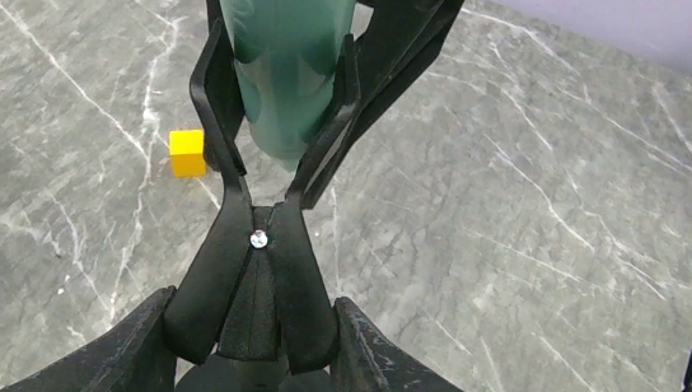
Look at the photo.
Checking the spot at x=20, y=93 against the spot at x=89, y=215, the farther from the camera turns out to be the spot at x=20, y=93.
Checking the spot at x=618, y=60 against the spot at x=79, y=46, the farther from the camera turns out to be the spot at x=618, y=60.
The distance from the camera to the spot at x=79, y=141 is 427 mm.
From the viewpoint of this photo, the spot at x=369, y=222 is 413 mm away.
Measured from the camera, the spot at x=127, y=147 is 430 mm away.
